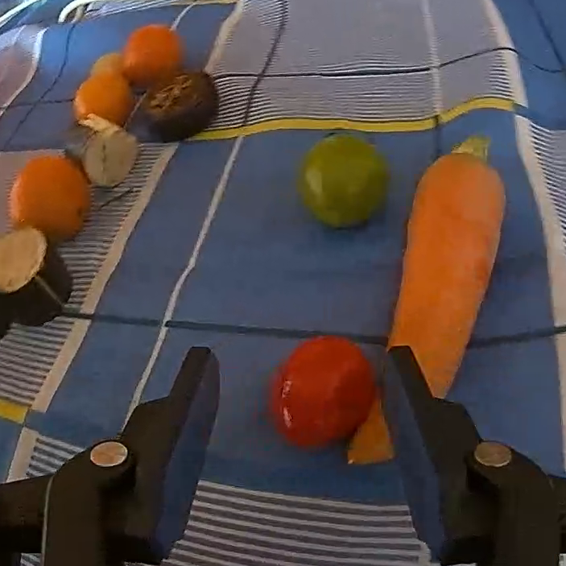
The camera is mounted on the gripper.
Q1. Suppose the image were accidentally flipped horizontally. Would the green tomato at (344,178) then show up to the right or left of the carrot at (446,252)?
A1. right

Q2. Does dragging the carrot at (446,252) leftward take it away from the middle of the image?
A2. no

